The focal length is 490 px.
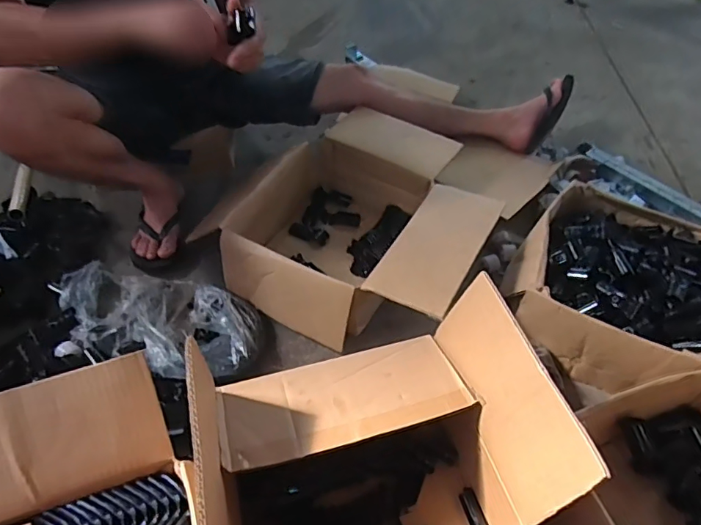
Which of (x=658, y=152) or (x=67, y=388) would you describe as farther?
(x=658, y=152)

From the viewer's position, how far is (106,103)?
903 mm

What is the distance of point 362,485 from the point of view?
66.4 centimetres

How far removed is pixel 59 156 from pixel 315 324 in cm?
46.0

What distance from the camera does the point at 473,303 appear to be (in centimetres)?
62.1

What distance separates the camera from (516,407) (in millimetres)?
554

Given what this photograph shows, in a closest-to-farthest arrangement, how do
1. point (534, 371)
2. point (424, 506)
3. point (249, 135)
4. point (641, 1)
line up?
1. point (534, 371)
2. point (424, 506)
3. point (249, 135)
4. point (641, 1)

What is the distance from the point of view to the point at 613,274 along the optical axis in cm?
80.2

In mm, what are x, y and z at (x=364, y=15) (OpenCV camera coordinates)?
(49, -869, 1732)

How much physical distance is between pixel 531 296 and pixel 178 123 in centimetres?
76.7

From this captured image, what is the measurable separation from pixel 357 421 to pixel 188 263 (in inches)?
21.53

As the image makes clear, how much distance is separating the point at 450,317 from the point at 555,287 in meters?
0.23

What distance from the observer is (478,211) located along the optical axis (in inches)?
33.66

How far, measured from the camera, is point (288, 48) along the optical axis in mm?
1571

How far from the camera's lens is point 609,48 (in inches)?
60.48

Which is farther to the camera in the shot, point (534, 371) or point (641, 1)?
point (641, 1)

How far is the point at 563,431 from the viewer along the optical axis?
498 millimetres

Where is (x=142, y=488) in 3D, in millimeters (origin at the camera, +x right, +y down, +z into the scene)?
(-256, 279, 607)

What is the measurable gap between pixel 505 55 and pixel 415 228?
3.209ft

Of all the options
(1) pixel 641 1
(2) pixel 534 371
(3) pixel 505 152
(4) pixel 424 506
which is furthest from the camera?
(1) pixel 641 1

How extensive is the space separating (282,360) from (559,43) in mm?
1382

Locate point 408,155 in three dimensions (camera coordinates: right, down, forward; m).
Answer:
(0.115, -0.212, 0.979)

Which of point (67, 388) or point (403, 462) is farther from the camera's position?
point (403, 462)
